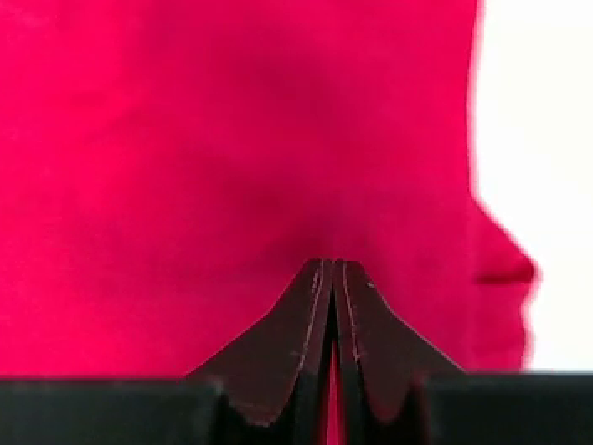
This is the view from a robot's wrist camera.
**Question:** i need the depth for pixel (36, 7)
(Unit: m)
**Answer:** 0.138 meters.

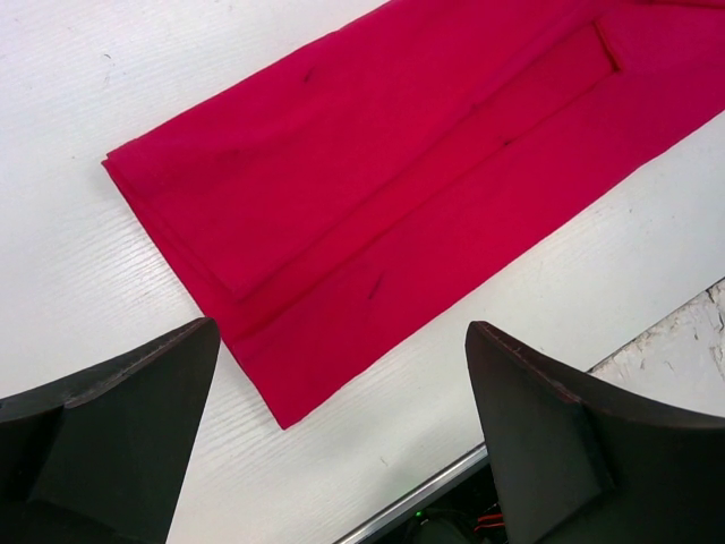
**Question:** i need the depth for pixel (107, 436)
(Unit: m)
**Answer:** 0.085 meters.

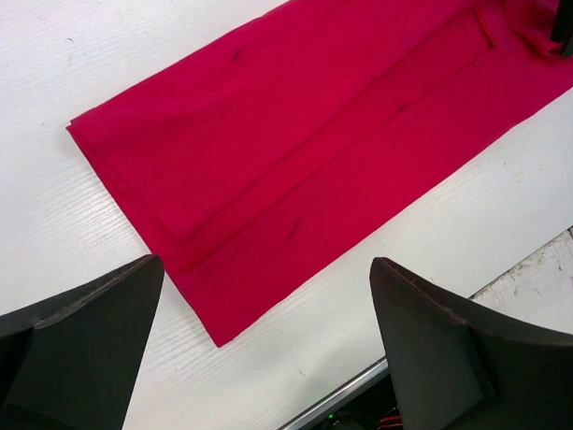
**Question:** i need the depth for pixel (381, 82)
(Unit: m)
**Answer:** 0.362 meters.

